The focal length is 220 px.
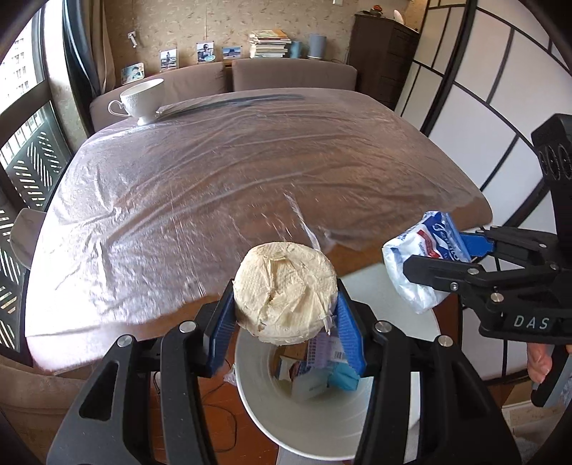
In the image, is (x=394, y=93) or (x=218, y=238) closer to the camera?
(x=218, y=238)

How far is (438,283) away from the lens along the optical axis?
103 millimetres

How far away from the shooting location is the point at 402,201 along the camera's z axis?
0.227 m

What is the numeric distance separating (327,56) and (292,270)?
203.8 cm

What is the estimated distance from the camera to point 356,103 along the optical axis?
416 mm

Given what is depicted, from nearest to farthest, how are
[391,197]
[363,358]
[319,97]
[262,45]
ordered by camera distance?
[363,358] < [391,197] < [319,97] < [262,45]

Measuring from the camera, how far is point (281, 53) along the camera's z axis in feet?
3.945

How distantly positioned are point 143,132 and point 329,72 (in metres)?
1.507

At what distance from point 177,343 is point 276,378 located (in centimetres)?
35.7

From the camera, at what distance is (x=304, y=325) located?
9.2 centimetres

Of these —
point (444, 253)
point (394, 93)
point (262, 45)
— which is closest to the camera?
point (444, 253)

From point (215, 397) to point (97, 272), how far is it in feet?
0.487

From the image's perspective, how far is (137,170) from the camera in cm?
22.7

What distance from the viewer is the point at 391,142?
315 mm

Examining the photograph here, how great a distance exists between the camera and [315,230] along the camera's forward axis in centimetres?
19.2

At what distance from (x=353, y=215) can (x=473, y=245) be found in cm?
11.8

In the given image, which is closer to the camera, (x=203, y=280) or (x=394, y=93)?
(x=203, y=280)

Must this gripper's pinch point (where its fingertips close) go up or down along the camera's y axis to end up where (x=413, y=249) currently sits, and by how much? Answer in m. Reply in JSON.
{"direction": "up", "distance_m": 0.025}

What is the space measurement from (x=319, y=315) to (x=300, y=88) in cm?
51.0

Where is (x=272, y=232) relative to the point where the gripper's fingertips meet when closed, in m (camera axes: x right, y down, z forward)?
(-0.010, -0.037, 0.057)

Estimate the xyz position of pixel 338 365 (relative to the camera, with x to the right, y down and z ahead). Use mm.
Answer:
(109, 261, 375)

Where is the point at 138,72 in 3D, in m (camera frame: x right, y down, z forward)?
(-0.995, -1.107, 0.936)

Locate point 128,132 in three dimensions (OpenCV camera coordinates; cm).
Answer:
(-27.9, -18.3, 29.2)

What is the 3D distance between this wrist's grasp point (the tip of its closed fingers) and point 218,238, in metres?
0.080

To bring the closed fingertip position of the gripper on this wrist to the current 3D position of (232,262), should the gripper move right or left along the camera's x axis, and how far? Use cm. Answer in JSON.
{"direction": "left", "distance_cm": 4.0}

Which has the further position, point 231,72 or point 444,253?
point 231,72

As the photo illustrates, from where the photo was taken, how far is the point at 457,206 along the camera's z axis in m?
0.239
